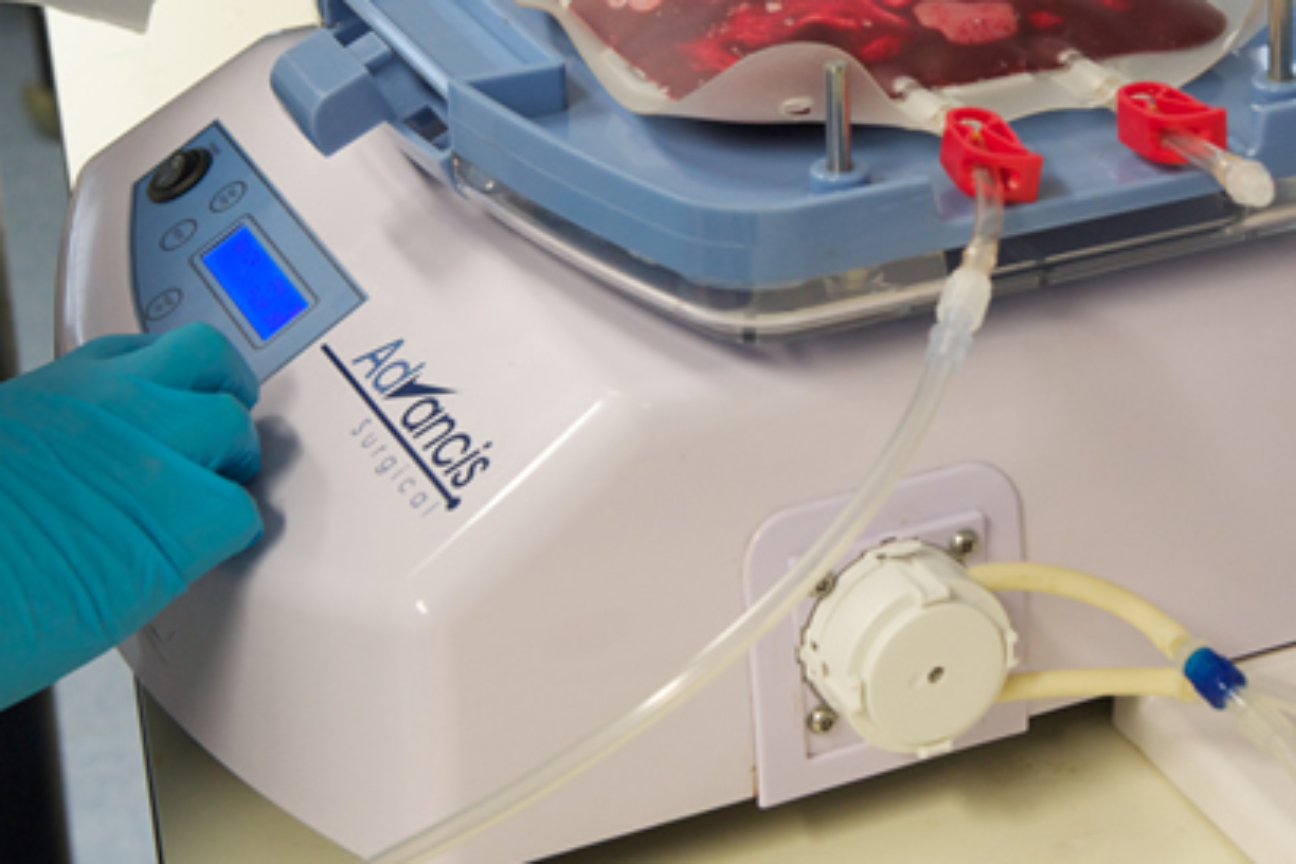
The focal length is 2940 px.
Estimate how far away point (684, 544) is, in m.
0.88
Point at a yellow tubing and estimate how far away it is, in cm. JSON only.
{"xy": [1087, 595], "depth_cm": 91.2}
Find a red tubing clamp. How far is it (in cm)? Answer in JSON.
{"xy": [1164, 119], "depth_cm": 89.5}
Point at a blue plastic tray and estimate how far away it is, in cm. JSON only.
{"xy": [713, 173], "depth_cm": 91.3}
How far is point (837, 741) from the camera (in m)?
0.91
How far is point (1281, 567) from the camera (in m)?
0.94
